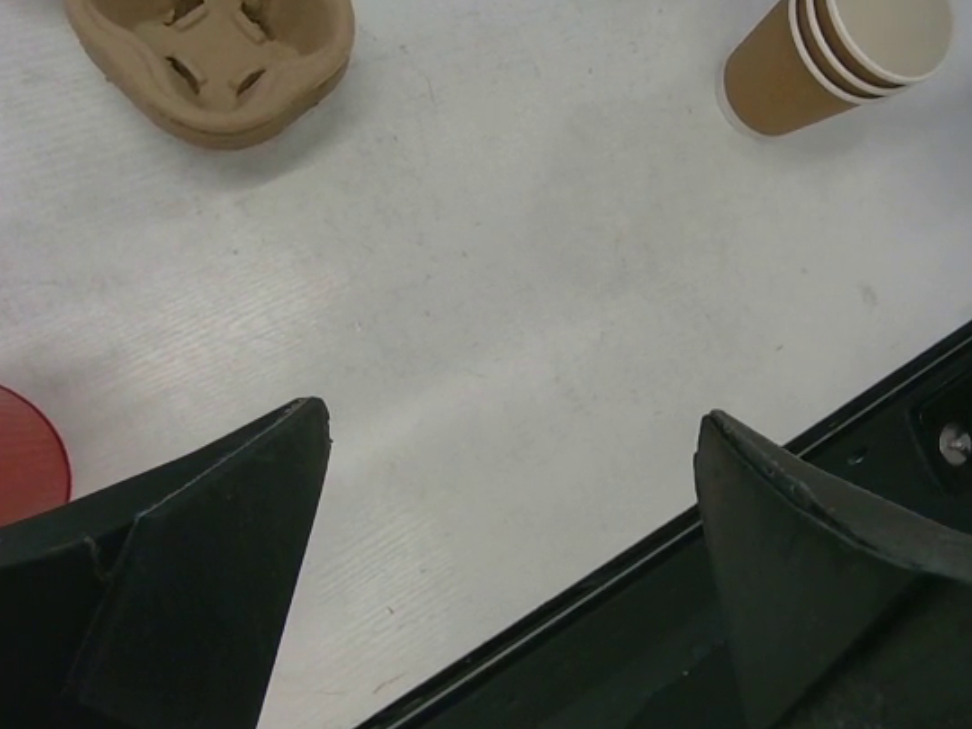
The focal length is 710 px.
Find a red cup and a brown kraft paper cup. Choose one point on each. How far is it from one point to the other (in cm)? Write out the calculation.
Red cup: at (15, 461), depth: about 27.3 cm
Brown kraft paper cup: at (774, 96), depth: about 42.5 cm
Gap across the image: about 39.9 cm
Depth gap = 42.5 - 27.3 = 15.2 cm
Total distance = sqrt(gap across the image^2 + depth gap^2) = sqrt(39.9^2 + 15.2^2) = 42.7 cm
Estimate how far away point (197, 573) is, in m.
0.094
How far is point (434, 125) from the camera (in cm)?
40.1
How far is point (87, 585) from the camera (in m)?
0.071
